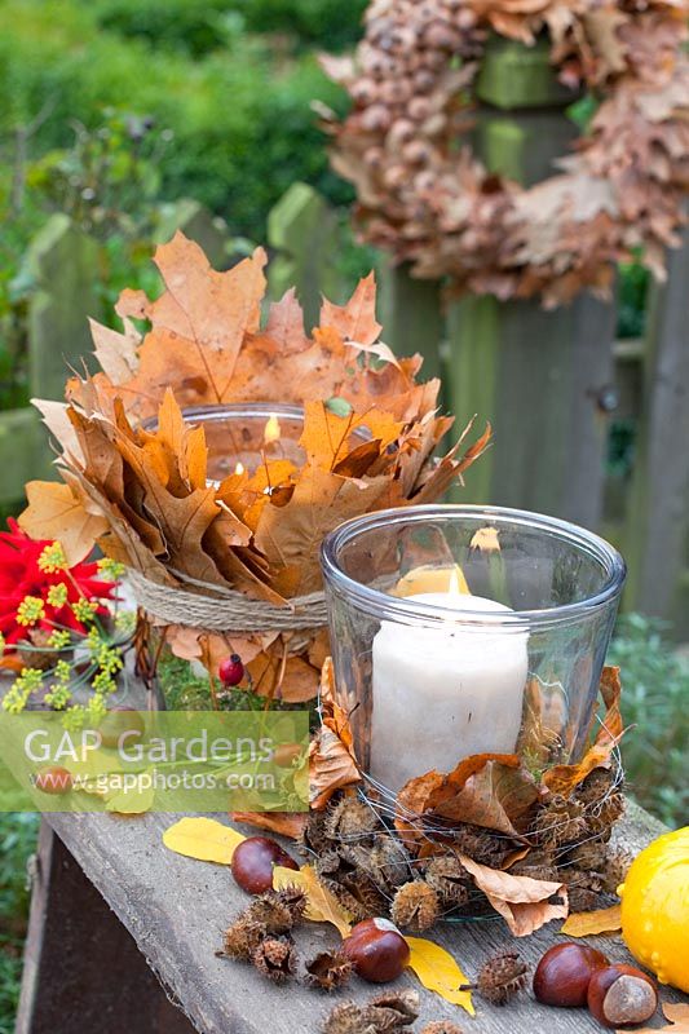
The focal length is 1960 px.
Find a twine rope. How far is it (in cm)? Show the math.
Location: (226, 606)
Opposite edges: (133, 593), (325, 619)
Apparent size = sqrt((325 - 133)^2 + (619 - 593)^2) = 194 px
Real size: about 10.1 cm
Distance = focal length * real size / apparent size = 1960 * 10.1 / 194 = 102.0 cm
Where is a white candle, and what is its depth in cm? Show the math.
Location: (444, 693)
Opposite edges: (381, 781), (503, 608)
Apparent size = sqrt((503 - 381)^2 + (781 - 608)^2) = 212 px
Real size: about 10.1 cm
Distance = focal length * real size / apparent size = 1960 * 10.1 / 212 = 93.4 cm
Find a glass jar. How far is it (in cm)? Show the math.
Location: (467, 635)
Opposite edges: (332, 650), (614, 617)
Apparent size = sqrt((614 - 332)^2 + (650 - 617)^2) = 284 px
Real size: about 13.8 cm
Distance = focal length * real size / apparent size = 1960 * 13.8 / 284 = 95.2 cm
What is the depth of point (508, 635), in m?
0.925
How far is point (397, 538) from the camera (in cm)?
100.4
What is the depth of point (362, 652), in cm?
95.5
